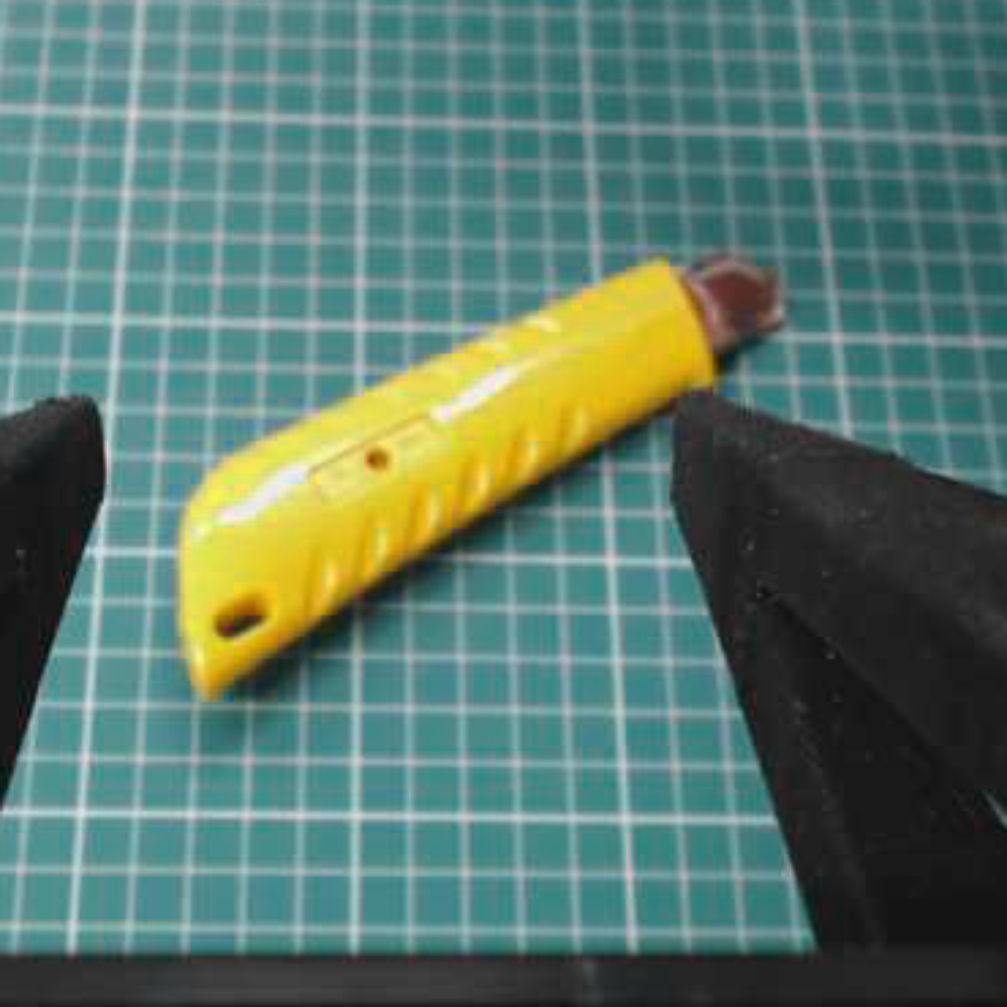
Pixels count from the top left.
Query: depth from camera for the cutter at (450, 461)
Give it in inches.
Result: I'd estimate 12.7 in.
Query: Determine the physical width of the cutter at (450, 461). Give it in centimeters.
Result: Maybe 3.0 cm.
